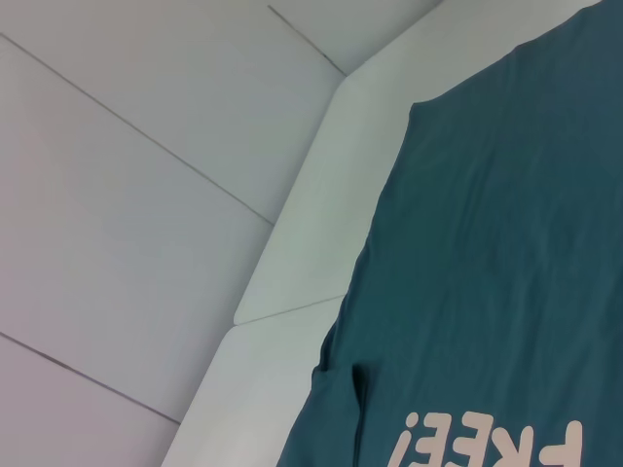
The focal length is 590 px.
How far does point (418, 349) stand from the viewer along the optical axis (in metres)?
0.540

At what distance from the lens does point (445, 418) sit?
46.6 centimetres

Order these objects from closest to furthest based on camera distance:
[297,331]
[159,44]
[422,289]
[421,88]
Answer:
[422,289] < [297,331] < [421,88] < [159,44]

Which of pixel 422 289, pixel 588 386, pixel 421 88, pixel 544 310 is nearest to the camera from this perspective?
pixel 588 386

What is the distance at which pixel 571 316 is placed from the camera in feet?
1.387

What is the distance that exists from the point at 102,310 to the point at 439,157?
0.557 metres

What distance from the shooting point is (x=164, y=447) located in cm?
92.4

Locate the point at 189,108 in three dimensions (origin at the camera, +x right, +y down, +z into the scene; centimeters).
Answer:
(-22.8, -22.8, 105.4)

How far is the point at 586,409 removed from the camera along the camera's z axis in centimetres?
37.3

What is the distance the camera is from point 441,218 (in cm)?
63.1

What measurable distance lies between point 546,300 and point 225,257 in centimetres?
67.7

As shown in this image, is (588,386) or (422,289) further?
(422,289)

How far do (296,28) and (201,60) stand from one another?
0.223 metres

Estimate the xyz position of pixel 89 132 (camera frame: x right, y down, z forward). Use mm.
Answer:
(-366, -166, 954)

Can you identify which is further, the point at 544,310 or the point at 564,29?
the point at 564,29

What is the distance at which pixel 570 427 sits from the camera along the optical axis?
0.376 meters

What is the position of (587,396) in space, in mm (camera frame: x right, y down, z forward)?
(171, 102, 378)

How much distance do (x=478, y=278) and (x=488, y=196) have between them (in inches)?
3.95

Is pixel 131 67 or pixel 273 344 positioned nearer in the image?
pixel 273 344

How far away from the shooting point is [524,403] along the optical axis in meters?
0.415

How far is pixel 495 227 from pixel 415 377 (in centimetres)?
15.7

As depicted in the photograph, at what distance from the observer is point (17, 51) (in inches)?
36.19

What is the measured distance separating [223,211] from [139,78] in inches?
10.49
